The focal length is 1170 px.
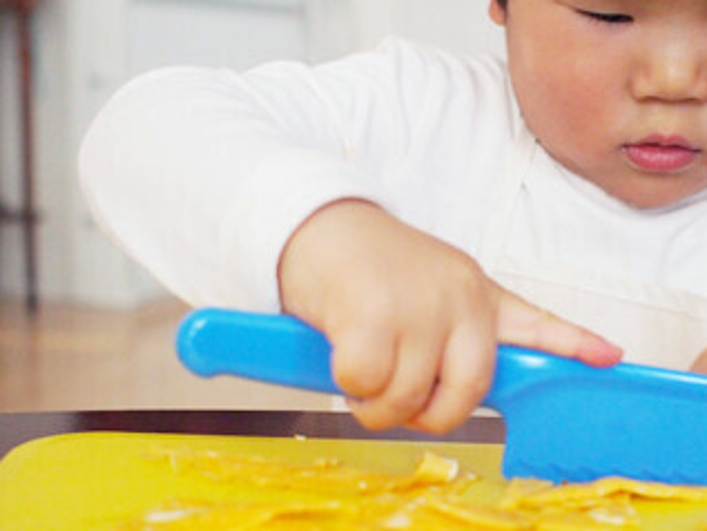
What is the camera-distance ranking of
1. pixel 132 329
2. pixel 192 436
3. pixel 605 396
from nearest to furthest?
pixel 605 396, pixel 192 436, pixel 132 329

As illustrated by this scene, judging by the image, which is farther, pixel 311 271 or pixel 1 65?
pixel 1 65

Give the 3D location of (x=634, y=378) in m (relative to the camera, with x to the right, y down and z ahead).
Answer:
(0.14, 0.06, 0.58)

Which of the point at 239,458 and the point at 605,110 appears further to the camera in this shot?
the point at 605,110

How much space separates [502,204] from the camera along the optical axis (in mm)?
966

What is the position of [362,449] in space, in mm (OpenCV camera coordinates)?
(5, 104, 660)

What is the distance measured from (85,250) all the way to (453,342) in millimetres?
2888

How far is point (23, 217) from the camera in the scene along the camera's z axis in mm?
3209

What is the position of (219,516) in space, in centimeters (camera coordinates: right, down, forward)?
(-6, 11, 51)

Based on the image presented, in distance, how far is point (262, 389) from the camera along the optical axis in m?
2.41

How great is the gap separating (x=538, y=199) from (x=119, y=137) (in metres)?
0.36

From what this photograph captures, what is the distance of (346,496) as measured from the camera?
1.88 ft

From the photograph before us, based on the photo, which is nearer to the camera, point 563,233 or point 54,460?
point 54,460

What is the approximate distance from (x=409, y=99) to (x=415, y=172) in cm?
7

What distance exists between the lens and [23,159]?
3261 mm

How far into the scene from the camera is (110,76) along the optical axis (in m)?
3.18

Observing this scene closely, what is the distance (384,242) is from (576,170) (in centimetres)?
43

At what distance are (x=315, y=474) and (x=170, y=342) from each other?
2.27m

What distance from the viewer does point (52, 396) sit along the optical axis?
7.38 ft

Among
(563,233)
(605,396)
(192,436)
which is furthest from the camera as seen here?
(563,233)

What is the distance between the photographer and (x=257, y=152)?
2.20 feet

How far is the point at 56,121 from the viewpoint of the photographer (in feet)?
10.9

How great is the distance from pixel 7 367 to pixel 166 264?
184 cm
